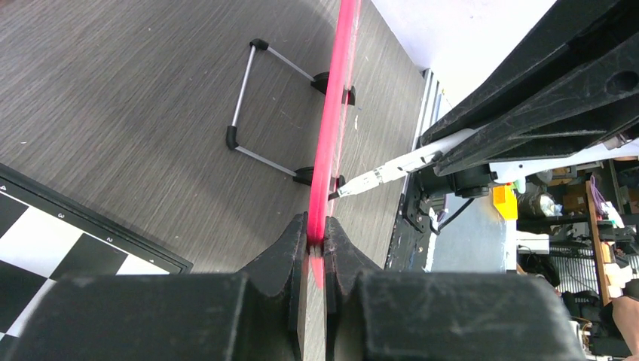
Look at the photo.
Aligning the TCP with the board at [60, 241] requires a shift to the left.
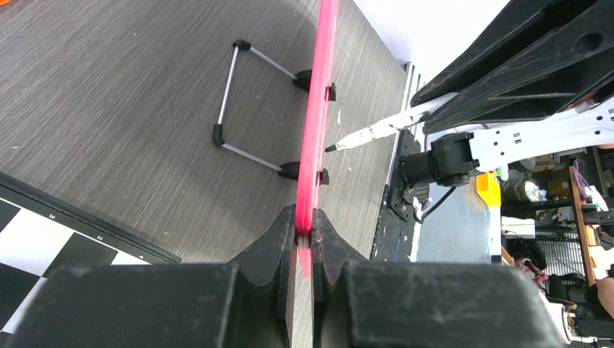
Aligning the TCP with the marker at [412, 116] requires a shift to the right.
